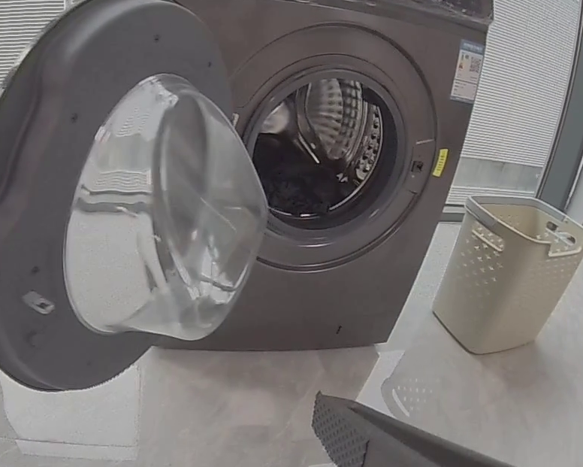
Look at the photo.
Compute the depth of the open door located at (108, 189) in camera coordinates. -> 11.2 inches.
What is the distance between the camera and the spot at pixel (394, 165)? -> 30.4 inches.
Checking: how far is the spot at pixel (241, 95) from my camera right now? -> 23.8 inches.
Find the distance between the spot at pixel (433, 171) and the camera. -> 31.6 inches.
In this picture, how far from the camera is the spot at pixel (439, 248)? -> 65.2 inches.
